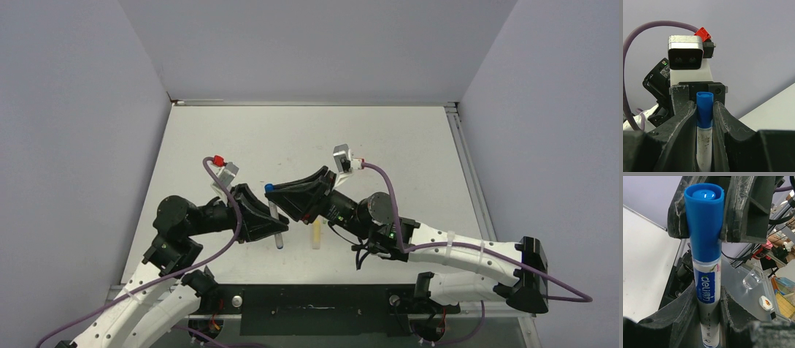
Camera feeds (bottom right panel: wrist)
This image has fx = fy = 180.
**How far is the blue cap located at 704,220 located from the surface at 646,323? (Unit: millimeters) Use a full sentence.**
The distance from the blue cap located at 704,220 to the surface at 646,323 is 46 mm.

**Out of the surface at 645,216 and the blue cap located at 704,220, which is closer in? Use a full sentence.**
Between the surface at 645,216 and the blue cap located at 704,220, the lens is nearest to the blue cap located at 704,220.

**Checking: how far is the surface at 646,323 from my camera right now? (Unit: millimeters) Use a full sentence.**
The image puts the surface at 646,323 at a depth of 68 mm.

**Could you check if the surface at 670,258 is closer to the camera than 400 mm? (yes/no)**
No

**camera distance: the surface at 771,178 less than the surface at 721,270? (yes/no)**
Yes

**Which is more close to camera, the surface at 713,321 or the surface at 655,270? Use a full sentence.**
In the comparison between the surface at 713,321 and the surface at 655,270, the closer to the camera is the surface at 713,321.

